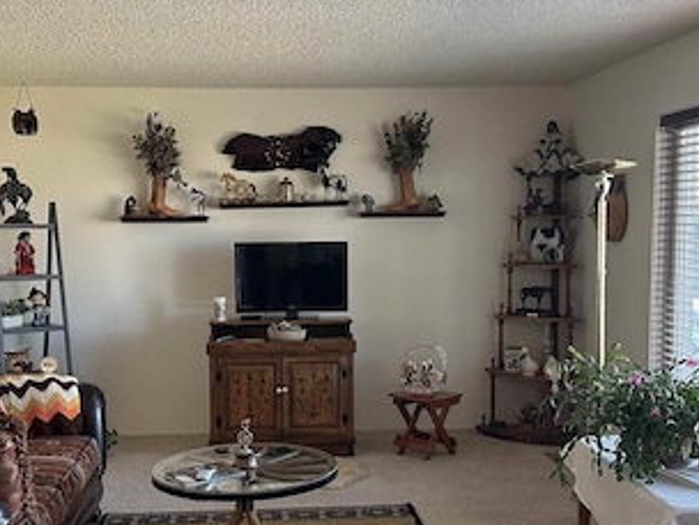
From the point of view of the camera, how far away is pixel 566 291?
635 centimetres

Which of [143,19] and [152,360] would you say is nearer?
[143,19]

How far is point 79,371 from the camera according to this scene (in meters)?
6.16

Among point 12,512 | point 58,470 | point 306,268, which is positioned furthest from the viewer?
point 306,268

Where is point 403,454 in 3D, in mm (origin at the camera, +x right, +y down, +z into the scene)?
(335, 1206, 5723)

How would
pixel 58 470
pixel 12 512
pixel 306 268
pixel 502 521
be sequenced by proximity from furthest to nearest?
1. pixel 306 268
2. pixel 502 521
3. pixel 58 470
4. pixel 12 512

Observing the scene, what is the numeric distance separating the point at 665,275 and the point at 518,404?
1.81 meters

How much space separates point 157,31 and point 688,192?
275 centimetres

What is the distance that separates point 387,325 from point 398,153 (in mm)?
1182

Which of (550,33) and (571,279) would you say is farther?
(571,279)

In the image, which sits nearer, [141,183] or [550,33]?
[550,33]

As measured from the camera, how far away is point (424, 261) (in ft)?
21.0

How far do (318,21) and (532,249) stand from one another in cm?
269

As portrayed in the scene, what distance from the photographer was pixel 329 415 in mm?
5777

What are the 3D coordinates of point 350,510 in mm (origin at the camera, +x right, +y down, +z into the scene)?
(4, 1249, 4586)

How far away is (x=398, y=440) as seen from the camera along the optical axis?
579cm

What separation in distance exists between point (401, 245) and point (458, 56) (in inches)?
62.2

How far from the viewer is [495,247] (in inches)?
255

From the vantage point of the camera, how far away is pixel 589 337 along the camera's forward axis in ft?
19.8

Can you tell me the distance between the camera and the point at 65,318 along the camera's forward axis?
594 centimetres

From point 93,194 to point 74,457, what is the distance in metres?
2.63

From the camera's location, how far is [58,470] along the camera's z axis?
367 cm

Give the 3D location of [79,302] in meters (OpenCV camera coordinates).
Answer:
(-1.83, 0.27, 6.16)
